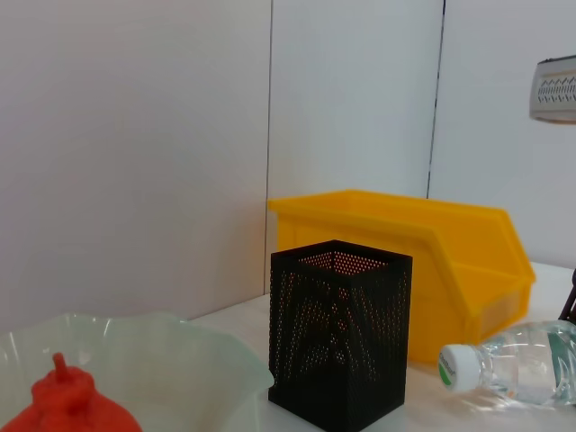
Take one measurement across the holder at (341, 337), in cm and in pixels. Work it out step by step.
Physical span ≈ 9.6 cm
Edges: (269, 334), (408, 337)
Span in pixels = sqrt((408 - 269)^2 + (337 - 334)^2) = 139 px
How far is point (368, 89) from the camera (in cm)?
72.6
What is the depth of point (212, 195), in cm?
54.0
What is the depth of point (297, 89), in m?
0.616
